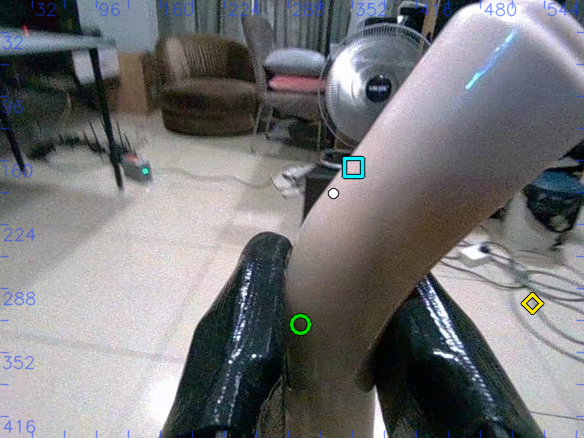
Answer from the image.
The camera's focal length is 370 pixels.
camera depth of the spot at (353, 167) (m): 0.063
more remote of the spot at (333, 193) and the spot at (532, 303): spot at (532, 303)
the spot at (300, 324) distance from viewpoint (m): 0.067
